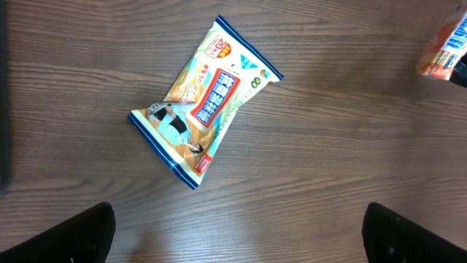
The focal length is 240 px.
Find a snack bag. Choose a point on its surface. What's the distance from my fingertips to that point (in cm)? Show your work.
Where the fingertips would meet: at (231, 216), depth: about 9.5 cm
Snack bag: at (182, 124), depth: about 32.9 cm
Forward = object depth - fingertip depth = 32.9 - 9.5 = 23.4 cm
Right of the fingertips: about -7.0 cm
Down from the fingertips: about -4.4 cm
Distance = sqrt(forward^2 + right^2 + down^2) = sqrt(23.4^2 + (-7.0)^2 + (-4.4)^2) = 24.8 cm
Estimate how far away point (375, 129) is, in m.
0.462
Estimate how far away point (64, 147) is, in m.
0.338
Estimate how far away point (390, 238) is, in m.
0.072
